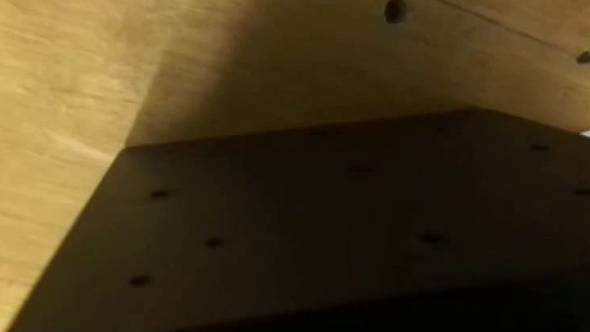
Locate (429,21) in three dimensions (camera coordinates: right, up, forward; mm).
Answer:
(49, 52, 212)

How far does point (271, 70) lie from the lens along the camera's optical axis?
0.681 ft

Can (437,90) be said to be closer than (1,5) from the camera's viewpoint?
No

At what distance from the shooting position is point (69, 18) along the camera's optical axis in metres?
0.193

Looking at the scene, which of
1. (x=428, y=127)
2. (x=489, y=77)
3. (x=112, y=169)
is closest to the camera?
(x=112, y=169)

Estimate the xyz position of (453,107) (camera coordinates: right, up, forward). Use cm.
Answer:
(6.0, 2.2, 22.1)

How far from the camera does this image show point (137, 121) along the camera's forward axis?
0.205 m

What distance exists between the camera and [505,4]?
0.214 meters

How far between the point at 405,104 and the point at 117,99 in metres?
0.103

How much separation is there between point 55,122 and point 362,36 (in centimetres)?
11.1

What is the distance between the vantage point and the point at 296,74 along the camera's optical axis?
0.209 metres

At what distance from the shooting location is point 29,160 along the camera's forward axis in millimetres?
202

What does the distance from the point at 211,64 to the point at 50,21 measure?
0.175ft

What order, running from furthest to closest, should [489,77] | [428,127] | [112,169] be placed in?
[489,77] > [428,127] > [112,169]

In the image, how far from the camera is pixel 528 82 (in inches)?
8.80

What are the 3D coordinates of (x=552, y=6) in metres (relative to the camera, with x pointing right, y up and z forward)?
(0.096, 0.059, 0.217)

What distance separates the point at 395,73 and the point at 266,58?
0.048 metres

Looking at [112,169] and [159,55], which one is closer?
[112,169]

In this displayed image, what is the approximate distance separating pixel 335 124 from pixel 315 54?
0.087 feet

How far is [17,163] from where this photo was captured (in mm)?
202

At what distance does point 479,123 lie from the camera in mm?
198

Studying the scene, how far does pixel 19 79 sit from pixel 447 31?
15.0 cm
